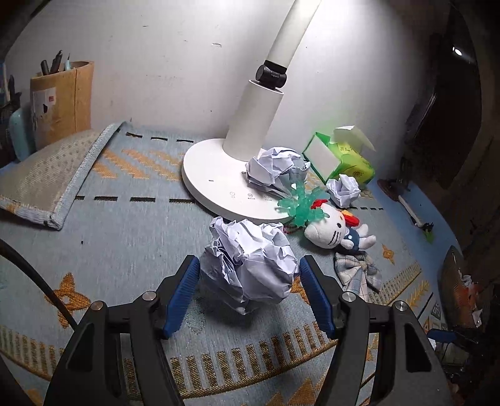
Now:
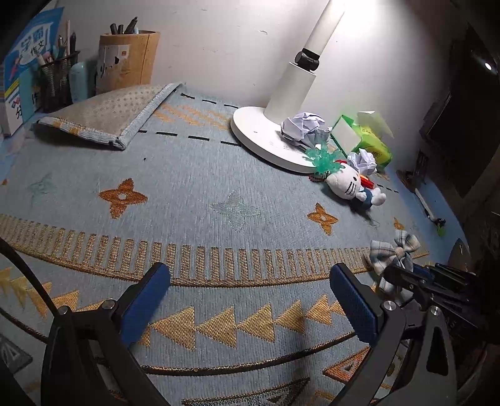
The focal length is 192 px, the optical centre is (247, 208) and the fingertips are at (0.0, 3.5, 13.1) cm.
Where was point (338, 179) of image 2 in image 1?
[319, 232]
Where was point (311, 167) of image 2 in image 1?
[286, 218]
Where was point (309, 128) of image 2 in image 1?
[281, 168]
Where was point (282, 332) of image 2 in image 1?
out of view
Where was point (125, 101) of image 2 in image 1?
[58, 160]
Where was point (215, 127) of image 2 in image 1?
[164, 177]
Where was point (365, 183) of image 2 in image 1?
[349, 222]
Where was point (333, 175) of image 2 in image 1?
[313, 227]
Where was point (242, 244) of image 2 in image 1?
[205, 348]
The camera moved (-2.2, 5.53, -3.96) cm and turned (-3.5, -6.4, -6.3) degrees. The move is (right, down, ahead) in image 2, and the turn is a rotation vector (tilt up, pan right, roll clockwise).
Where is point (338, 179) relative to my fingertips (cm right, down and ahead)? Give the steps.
Same point in image 1: (319, 232)
Lens distortion: too large to triangulate
Depth by eye ≈ 21.3 cm
Right of the camera ≈ 11.0 cm
Down from the camera ≈ -3.5 cm
Offset = (right, down, depth) - fingertips = (11.0, -3.5, 21.3) - (0.0, 3.5, 13.1) = (11.0, -7.0, 8.2) cm
Between the fingers? no
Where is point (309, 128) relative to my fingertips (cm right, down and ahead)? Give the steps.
Same point in image 1: (281, 168)
Lens distortion: too large to triangulate
Depth by eye ≈ 21.8 cm
Right of the camera ≈ 7.7 cm
Down from the camera ≈ -10.1 cm
Offset = (right, down, depth) - fingertips = (7.7, -10.1, 21.8) - (0.0, 3.5, 13.1) = (7.7, -13.6, 8.7) cm
Between the fingers? no
